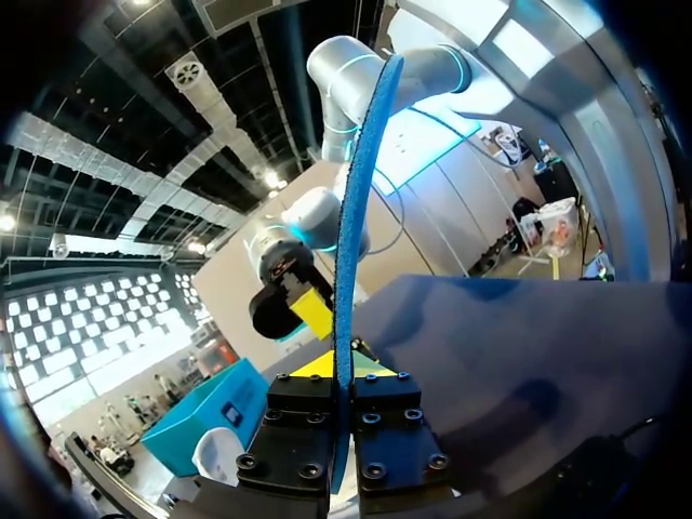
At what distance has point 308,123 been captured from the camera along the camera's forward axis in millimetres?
4856

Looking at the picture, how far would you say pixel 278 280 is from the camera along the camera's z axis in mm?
266

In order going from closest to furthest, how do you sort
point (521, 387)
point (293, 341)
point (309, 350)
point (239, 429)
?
point (521, 387), point (239, 429), point (309, 350), point (293, 341)

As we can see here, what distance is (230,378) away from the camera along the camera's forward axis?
492mm

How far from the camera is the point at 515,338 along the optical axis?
8.92 inches

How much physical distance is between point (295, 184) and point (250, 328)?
5.350 feet

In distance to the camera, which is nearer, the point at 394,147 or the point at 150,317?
the point at 394,147

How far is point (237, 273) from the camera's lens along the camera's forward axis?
228.7 centimetres

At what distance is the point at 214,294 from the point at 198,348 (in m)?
2.165

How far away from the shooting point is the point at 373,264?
214.6 cm

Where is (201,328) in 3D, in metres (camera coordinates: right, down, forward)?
(-2.682, 1.189, 3.588)

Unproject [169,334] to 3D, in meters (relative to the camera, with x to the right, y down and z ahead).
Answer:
(-5.269, 2.099, 5.169)

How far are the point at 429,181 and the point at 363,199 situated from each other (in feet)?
7.893

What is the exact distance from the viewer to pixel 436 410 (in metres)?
0.222

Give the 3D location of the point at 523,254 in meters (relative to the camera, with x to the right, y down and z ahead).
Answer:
(1.735, -0.100, 1.710)

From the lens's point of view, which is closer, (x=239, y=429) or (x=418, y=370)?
(x=418, y=370)

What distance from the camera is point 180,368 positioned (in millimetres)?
5003

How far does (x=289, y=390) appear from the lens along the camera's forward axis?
0.074m

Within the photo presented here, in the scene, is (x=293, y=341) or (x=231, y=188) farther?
(x=231, y=188)

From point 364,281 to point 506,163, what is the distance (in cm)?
223.5

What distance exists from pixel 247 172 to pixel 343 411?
681.5cm

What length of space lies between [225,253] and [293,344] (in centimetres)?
134.0

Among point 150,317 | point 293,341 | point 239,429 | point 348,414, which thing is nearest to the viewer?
point 348,414
